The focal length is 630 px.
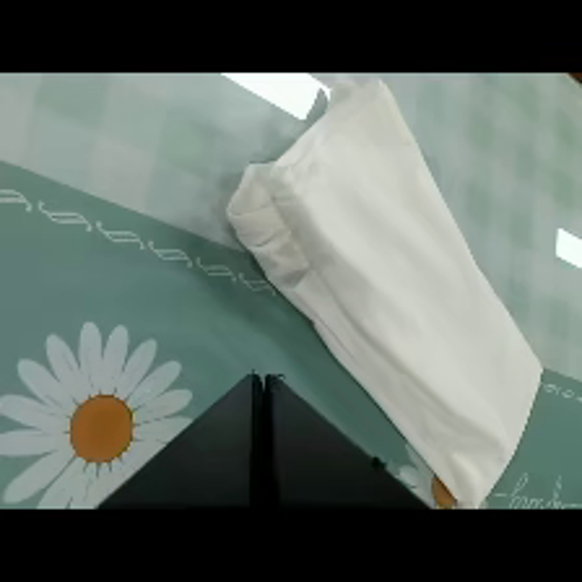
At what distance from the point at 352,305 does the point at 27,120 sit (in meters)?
0.241

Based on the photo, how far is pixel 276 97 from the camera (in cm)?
46.1

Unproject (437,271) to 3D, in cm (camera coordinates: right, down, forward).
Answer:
(13.5, -2.4, 50.7)

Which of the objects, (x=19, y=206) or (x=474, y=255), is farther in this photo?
(x=474, y=255)

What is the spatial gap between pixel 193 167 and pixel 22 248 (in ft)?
0.413

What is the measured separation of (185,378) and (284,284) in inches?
3.97

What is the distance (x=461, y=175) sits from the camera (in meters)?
0.590

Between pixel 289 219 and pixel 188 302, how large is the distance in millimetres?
93

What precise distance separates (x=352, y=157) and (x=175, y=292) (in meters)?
0.176

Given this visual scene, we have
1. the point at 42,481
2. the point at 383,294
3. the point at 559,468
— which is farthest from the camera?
the point at 559,468

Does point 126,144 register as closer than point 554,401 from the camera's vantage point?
Yes

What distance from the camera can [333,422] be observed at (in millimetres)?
454

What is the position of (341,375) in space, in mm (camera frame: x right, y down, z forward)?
(52, 56, 465)

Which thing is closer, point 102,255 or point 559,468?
point 102,255

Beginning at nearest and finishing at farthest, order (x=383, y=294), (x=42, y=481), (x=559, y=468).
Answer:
(x=42, y=481), (x=383, y=294), (x=559, y=468)

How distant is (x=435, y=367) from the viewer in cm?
48.6

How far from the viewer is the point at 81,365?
34.6 cm

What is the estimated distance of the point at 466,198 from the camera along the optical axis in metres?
0.591

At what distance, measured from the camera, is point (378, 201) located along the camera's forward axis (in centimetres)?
47.5

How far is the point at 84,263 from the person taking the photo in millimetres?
356

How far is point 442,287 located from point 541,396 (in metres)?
0.211

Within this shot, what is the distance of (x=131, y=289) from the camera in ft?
1.219

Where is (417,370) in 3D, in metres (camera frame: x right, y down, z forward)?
(0.110, 0.052, 0.472)
